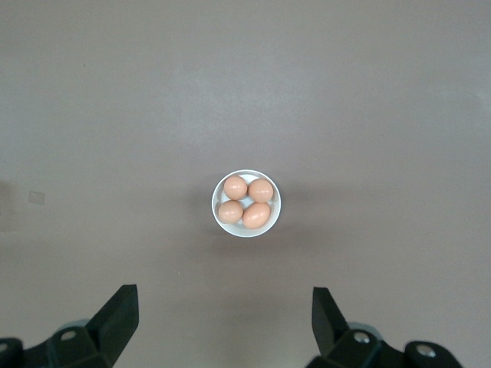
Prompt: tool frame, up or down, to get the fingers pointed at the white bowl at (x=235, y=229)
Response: down

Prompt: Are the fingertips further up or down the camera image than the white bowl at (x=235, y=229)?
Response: Down.

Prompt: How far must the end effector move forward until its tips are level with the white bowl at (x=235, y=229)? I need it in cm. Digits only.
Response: 35.6

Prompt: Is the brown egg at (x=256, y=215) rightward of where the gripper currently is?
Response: Yes.

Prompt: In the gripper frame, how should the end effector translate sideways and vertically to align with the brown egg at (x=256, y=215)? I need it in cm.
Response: right by 3.0, down by 3.2

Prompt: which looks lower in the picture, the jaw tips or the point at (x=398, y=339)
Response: The point at (x=398, y=339).

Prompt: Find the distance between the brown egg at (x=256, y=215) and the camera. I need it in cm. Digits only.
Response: 51.1

